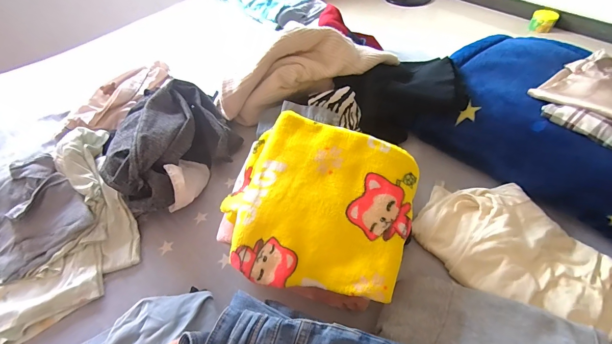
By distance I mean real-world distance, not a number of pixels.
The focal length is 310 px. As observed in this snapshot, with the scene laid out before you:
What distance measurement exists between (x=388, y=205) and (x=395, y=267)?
9.5 cm

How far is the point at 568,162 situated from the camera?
0.607 meters

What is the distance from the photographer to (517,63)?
2.466 ft

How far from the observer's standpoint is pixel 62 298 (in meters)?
0.571

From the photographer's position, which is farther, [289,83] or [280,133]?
[289,83]

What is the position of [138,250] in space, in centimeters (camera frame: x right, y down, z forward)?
(-35.2, 16.4, 65.2)

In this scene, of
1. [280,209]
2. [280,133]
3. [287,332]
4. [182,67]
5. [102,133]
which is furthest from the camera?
[182,67]

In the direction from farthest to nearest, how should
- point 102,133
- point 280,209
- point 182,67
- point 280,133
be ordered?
point 182,67, point 102,133, point 280,133, point 280,209

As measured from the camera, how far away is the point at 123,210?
672 millimetres

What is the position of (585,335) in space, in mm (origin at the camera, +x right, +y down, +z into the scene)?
(396, 232, 440)

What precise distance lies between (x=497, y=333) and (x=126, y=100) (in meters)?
1.041

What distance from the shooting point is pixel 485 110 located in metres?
0.682

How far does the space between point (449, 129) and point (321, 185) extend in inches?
15.79

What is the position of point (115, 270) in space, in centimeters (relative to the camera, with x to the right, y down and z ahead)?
(-38.5, 19.9, 62.6)

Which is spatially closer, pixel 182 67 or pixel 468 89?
pixel 468 89

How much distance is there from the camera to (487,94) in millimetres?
707

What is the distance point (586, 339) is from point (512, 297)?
0.358 ft

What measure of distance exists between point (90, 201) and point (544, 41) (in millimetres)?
1175

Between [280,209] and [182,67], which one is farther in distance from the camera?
[182,67]

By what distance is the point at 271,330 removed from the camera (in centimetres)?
39.1

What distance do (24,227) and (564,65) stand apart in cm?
125.8

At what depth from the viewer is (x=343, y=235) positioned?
18.78 inches

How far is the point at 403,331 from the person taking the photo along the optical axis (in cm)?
46.6
